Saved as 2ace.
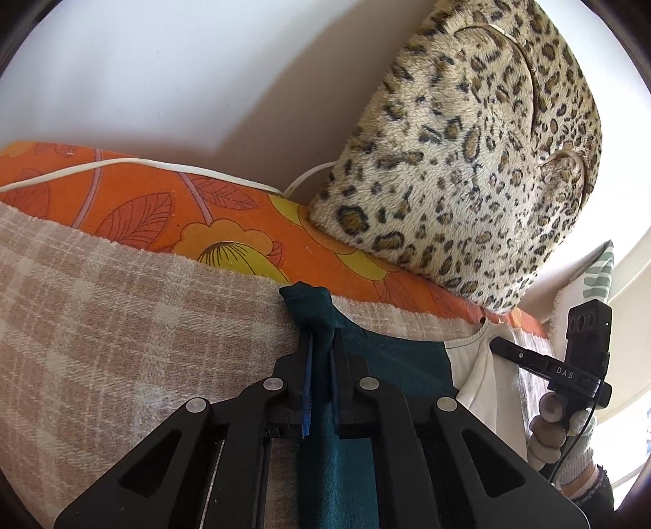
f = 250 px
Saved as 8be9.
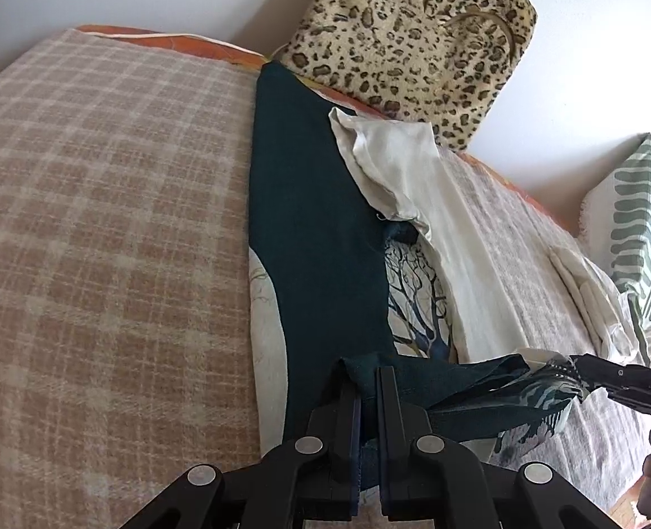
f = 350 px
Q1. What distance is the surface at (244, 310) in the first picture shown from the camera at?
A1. 4.8 inches

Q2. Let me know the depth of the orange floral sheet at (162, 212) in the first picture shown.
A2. 5.1 inches

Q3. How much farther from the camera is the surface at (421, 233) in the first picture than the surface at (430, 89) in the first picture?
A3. 2.5 inches

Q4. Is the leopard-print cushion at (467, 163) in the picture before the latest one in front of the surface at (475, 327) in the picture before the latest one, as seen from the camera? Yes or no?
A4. Yes

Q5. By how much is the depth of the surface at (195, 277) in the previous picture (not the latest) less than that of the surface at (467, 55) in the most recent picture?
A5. 14.1 inches

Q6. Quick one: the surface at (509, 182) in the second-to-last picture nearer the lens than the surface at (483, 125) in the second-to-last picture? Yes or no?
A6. No

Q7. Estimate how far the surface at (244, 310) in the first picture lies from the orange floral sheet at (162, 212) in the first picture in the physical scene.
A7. 3.2 inches

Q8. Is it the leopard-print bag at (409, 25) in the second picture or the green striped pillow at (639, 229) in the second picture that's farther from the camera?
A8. The green striped pillow

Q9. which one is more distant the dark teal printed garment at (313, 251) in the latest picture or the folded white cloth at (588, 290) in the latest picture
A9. The folded white cloth

